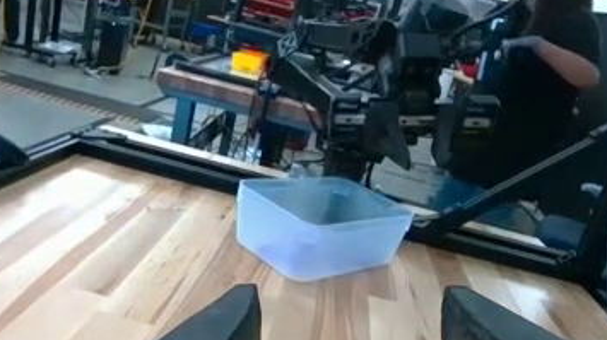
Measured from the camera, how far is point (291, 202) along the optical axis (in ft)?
2.26

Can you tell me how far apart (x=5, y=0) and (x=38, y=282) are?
5.47 m

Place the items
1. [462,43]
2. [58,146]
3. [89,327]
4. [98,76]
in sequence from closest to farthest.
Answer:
[89,327], [462,43], [58,146], [98,76]

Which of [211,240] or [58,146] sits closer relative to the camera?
[211,240]

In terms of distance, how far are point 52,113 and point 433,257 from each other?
13.376 ft

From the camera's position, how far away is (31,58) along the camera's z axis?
5441 millimetres

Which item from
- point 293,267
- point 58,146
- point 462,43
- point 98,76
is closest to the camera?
point 293,267

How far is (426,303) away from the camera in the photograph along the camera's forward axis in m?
0.58

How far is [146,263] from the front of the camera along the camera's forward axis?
1.706 ft

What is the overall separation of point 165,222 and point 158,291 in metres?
0.16

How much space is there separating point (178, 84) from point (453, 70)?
1.36 metres

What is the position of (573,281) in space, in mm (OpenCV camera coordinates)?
(379, 156, 762)

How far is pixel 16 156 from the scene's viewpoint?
0.63 metres

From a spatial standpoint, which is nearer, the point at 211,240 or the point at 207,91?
the point at 211,240

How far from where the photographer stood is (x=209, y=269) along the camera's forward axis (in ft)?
1.77

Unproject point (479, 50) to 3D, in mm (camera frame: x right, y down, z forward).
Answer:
(190, -128, 610)

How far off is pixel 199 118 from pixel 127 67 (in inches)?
125.56

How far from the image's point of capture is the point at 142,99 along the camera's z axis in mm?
4797

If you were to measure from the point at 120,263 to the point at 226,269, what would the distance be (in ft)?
0.34

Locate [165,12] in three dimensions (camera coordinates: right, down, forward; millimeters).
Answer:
(-1211, -1362, 4969)

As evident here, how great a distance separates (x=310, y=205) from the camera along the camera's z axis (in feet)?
2.34

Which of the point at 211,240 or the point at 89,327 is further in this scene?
the point at 211,240

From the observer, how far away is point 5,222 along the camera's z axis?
52.9 centimetres
